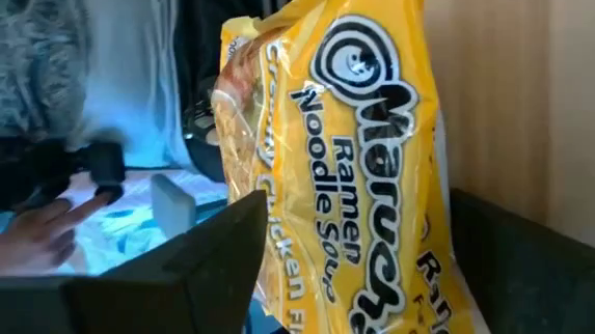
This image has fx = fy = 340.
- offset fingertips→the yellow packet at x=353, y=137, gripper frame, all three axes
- 5 mm to the left, then 30 mm up, then 22 mm back
